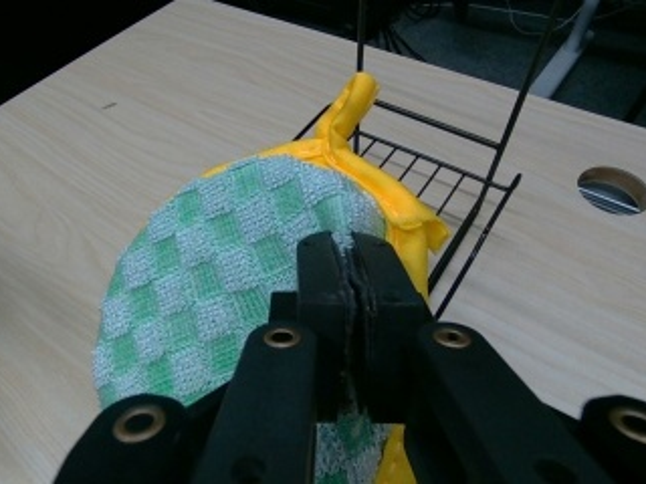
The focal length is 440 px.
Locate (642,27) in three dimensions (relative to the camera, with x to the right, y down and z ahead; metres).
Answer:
(1.143, -0.771, 1.618)

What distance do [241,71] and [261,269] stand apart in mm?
391

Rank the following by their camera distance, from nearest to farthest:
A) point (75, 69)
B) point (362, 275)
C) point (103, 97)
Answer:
point (362, 275)
point (103, 97)
point (75, 69)

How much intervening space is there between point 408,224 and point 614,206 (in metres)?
0.285

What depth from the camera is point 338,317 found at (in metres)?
0.077

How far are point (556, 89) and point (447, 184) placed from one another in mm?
1299

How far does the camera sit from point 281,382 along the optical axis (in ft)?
0.200

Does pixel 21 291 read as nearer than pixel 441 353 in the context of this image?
No

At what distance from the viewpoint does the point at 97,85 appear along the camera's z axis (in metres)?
0.459

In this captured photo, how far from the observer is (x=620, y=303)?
0.933 ft

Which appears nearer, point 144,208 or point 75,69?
point 144,208

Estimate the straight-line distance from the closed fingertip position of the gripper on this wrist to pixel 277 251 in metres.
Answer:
0.019

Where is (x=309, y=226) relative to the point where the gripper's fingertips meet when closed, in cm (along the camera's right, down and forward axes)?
(-0.7, -1.1, 0.8)

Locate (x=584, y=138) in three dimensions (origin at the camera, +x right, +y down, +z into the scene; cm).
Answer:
(21.8, -8.7, 37.5)

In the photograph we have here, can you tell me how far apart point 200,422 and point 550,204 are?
1.094ft

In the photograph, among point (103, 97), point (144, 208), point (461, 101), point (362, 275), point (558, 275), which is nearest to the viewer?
point (362, 275)

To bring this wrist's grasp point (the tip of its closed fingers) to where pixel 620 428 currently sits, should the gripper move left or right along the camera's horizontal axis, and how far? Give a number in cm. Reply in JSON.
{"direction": "right", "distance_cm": 3.5}

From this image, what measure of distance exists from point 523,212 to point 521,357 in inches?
4.56

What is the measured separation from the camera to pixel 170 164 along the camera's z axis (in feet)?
1.247

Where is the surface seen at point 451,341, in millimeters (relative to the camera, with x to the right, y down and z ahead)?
(21, 16, 72)

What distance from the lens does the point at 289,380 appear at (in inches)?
2.42

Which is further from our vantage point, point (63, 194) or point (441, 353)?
point (63, 194)

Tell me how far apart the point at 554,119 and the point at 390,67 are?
0.162 meters

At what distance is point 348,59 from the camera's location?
46.1cm

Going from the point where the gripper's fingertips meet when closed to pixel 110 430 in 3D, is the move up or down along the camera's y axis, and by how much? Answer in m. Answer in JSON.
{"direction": "down", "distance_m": 0.018}

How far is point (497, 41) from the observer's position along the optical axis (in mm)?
1620

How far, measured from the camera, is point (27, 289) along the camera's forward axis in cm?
30.9
